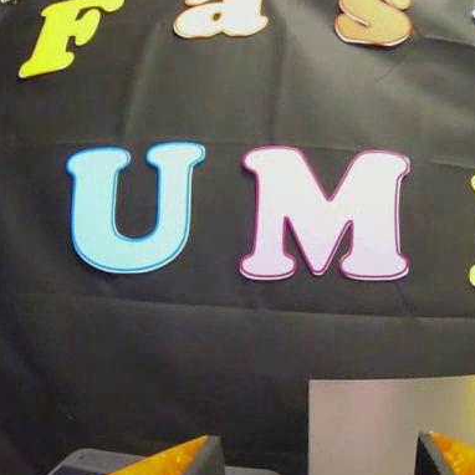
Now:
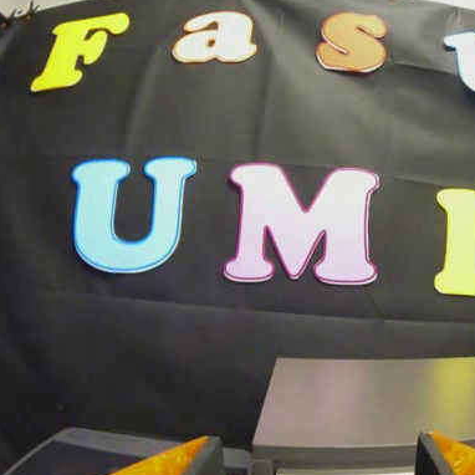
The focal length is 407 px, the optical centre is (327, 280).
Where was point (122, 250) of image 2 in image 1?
[126, 248]
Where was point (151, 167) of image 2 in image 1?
[154, 154]
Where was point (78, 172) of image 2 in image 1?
[74, 163]
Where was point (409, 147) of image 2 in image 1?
[441, 127]
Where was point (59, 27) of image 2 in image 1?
[48, 9]
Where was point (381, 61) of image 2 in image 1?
[406, 34]
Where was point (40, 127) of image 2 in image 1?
[30, 116]
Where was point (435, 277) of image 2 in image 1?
[471, 270]
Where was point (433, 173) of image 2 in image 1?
[467, 156]
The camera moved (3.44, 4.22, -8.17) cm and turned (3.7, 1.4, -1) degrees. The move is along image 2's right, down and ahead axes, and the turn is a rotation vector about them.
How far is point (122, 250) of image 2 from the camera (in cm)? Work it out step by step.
Same point in image 1: (126, 248)
Lens distortion: too large to triangulate
Depth by eye ≈ 77.8 cm
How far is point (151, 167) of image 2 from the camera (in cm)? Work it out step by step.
Same point in image 1: (154, 154)
Lens distortion: too large to triangulate
Depth by eye ≈ 78.5 cm
